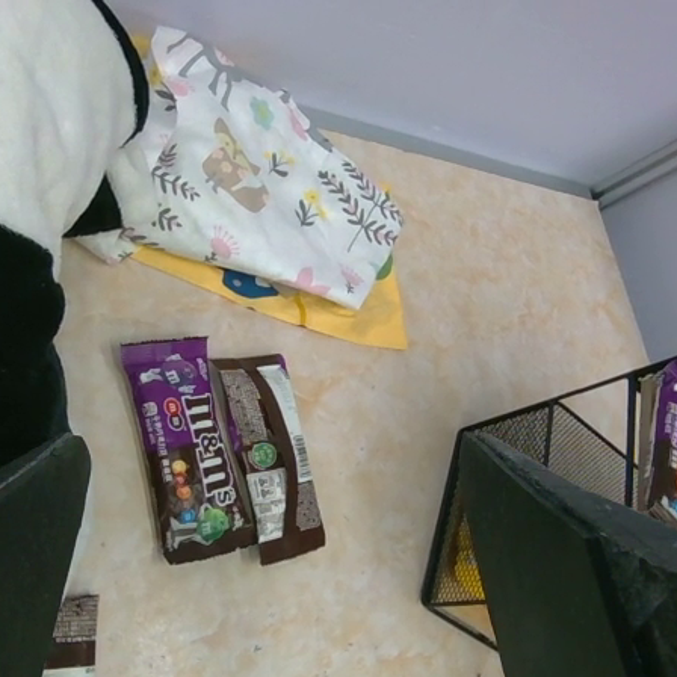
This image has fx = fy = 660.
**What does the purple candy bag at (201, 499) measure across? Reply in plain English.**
About 5.4 centimeters across.

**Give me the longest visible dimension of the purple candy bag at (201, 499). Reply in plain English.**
It comes to about 13.6 centimeters.

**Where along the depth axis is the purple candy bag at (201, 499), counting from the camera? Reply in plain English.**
Approximately 39.9 centimeters.

